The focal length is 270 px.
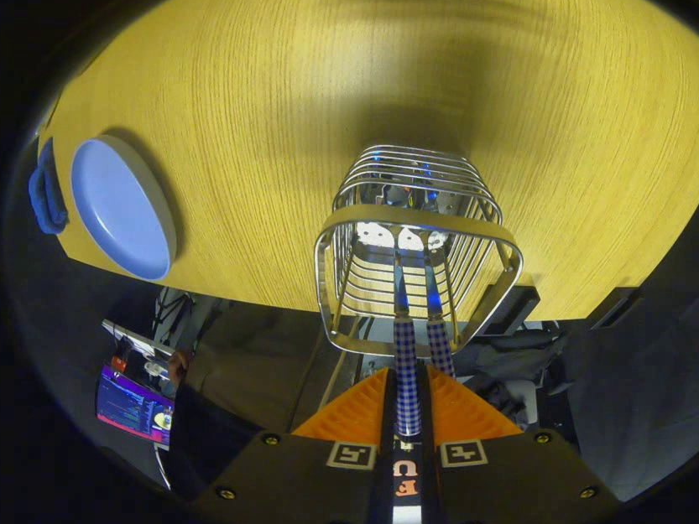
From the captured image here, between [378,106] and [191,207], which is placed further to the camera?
[191,207]

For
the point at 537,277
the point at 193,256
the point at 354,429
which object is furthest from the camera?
the point at 193,256

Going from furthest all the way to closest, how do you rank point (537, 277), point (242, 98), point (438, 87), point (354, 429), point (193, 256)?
point (193, 256), point (537, 277), point (242, 98), point (438, 87), point (354, 429)

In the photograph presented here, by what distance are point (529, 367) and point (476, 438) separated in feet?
3.080

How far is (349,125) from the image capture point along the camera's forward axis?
0.540ft

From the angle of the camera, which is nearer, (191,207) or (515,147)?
(515,147)

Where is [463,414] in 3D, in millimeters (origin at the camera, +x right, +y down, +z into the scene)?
(40, 68, 84)

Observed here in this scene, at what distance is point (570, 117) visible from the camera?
0.118 m

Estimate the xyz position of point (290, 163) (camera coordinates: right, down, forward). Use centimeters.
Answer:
(-4.7, -8.4, 19.4)

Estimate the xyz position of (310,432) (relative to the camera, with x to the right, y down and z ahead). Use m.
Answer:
(-0.018, 0.071, 0.082)

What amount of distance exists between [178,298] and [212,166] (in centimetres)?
164.2

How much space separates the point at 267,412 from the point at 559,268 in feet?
1.406

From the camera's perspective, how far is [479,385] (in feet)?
2.636

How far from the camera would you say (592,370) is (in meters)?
0.504

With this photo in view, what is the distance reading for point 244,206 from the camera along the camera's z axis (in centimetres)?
23.1

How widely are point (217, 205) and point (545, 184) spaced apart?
0.283 metres

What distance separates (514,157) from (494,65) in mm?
78

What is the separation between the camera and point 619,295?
0.668 feet

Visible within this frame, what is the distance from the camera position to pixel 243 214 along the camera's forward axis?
0.237 meters

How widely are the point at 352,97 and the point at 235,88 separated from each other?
93mm

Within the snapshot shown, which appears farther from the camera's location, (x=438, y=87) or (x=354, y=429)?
(x=438, y=87)

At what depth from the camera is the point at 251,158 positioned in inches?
7.69

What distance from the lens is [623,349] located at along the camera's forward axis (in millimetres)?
384
